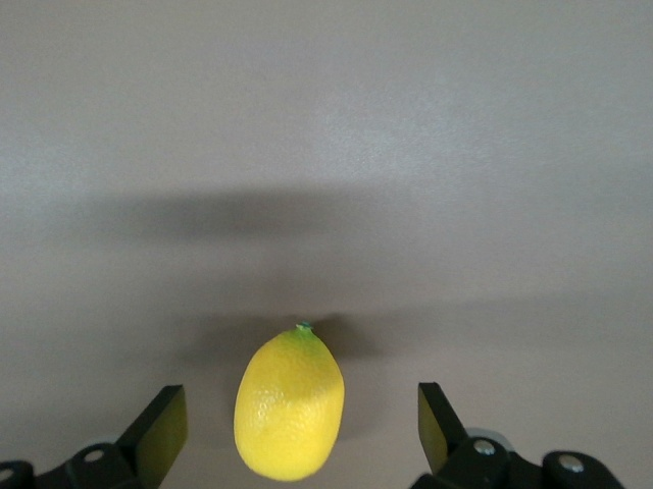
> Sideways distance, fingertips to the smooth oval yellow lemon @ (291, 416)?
0.008 m left
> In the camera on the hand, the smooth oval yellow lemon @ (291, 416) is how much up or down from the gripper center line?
0.029 m down
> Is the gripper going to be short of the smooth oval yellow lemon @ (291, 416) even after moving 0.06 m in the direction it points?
No
